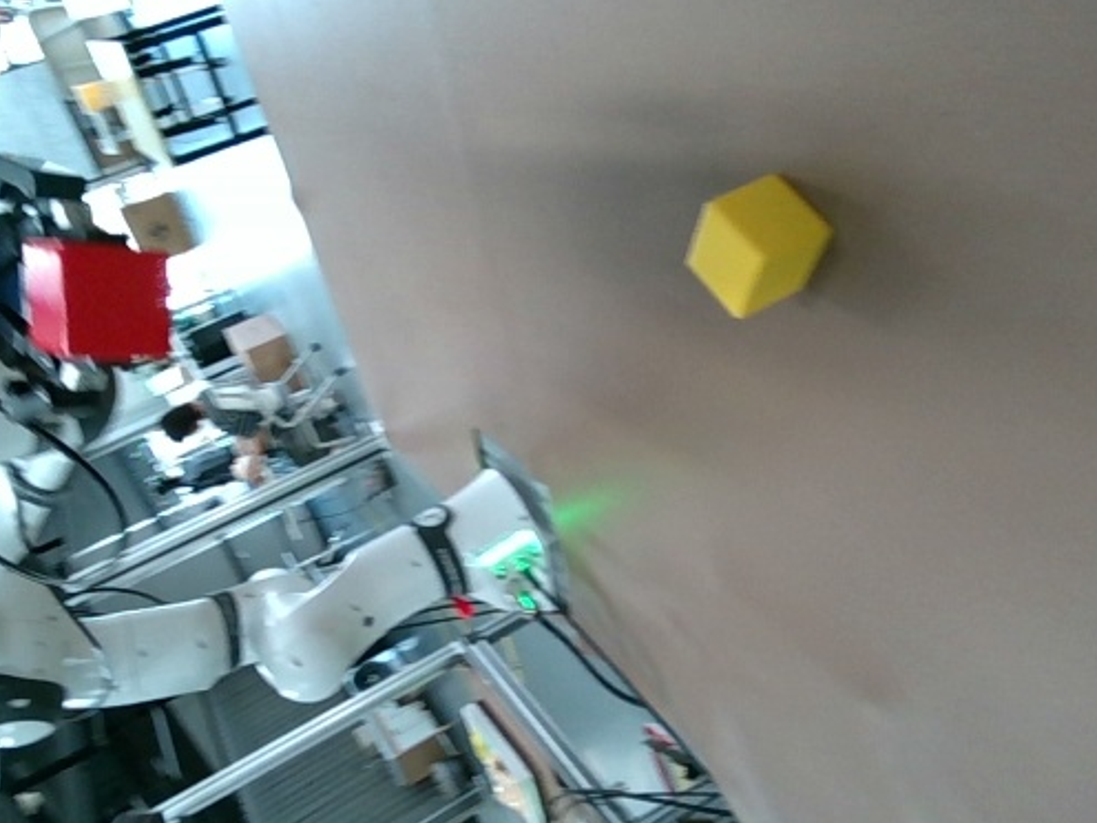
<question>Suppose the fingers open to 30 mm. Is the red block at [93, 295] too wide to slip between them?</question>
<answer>Yes</answer>
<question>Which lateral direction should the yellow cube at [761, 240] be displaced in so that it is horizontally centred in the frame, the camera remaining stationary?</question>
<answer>Left</answer>
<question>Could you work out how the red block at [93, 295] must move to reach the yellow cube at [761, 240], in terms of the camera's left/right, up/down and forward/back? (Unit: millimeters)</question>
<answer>328 mm right / 47 mm up / 67 mm forward</answer>
